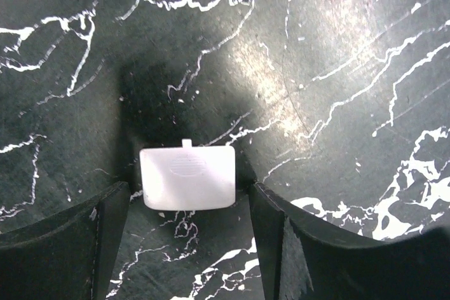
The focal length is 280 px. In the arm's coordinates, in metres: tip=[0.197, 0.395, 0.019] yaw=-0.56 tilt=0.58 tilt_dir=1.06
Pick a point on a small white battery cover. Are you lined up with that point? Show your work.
Small white battery cover: at (187, 177)
Spot straight below the gripper: (187, 187)
Offset right in the image ≈ 0.001 m
Offset up in the image ≈ 0.006 m
Image right, in the arm's axes = (cos(yaw), sin(yaw)) = (cos(-0.56), sin(-0.56)) = (0.847, -0.531)
Image up, in the arm's axes = (-sin(yaw), cos(yaw)) = (0.531, 0.847)
Move = offset right × image right + offset up × image up = 0.001 × (0.847, -0.531) + 0.006 × (0.531, 0.847) = (0.004, 0.005) m
Goal = tip + move = (0.197, 0.395) + (0.004, 0.005) = (0.201, 0.400) m
Length of the move = √(0.004² + 0.005²) = 0.006 m
Lined up (within 0.02 m)? 0.006 < 0.02, so yes
